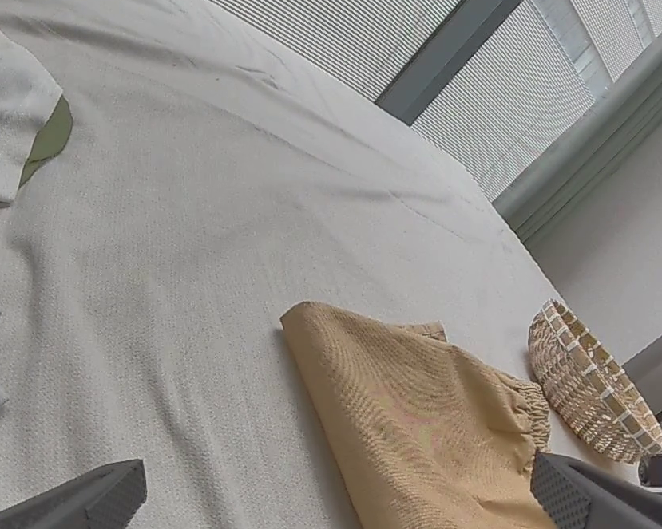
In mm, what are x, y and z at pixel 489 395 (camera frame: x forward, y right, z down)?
(332, 134, 112)

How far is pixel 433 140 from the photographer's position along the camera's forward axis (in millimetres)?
1499

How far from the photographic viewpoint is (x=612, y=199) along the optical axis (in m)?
1.742

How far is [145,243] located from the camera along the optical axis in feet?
0.842

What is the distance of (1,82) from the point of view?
21.3 cm

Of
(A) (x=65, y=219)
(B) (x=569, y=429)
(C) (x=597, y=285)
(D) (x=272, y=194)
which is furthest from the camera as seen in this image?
(C) (x=597, y=285)

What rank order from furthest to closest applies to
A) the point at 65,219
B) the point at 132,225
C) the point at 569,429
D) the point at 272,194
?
1. the point at 569,429
2. the point at 272,194
3. the point at 132,225
4. the point at 65,219

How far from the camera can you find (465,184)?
1303mm

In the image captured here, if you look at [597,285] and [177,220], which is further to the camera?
[597,285]

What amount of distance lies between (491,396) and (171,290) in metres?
0.268

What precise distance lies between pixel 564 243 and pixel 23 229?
2147 mm

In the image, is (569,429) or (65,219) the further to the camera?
(569,429)

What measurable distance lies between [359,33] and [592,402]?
1210 millimetres

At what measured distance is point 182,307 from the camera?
9.61 inches

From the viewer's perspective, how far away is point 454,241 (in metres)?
0.715

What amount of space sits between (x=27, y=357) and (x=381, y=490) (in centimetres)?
19.0

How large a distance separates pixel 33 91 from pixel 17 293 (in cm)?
15.7

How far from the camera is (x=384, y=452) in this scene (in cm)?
22.3

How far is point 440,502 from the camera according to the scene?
0.219 metres

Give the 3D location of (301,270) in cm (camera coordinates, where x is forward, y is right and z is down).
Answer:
(35.4, -2.5, 0.5)

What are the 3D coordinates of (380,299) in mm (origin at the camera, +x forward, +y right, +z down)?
(405, 49, 35)

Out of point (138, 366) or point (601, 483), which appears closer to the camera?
point (601, 483)

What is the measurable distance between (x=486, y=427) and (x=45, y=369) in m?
0.322
